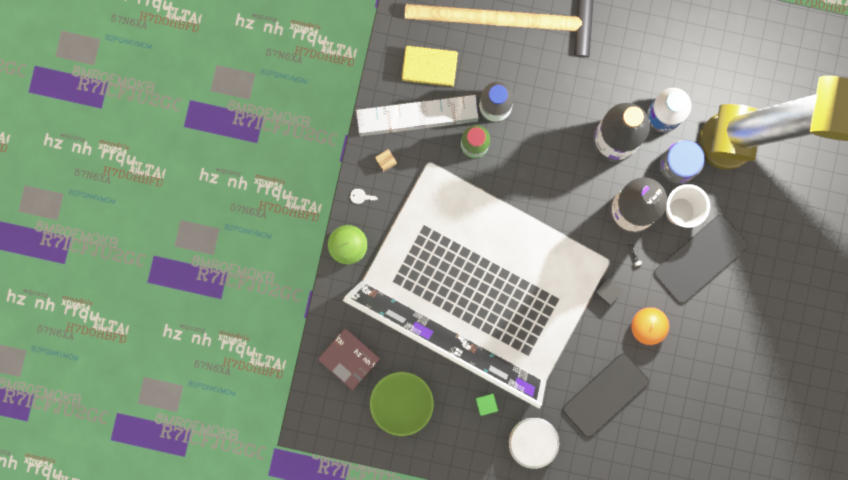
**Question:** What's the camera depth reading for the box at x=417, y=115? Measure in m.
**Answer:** 3.34 metres.

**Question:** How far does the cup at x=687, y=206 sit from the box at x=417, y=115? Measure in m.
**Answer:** 0.49 metres.

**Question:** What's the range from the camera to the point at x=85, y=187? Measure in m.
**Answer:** 4.14 metres.

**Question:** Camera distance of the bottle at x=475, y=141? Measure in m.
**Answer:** 3.27 metres.

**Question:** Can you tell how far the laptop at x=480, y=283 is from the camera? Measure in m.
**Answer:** 3.35 metres.

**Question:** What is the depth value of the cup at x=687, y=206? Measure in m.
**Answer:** 3.37 metres.

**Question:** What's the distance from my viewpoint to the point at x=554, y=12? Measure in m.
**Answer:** 3.40 metres.

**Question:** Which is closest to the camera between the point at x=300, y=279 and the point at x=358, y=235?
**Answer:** The point at x=358, y=235.

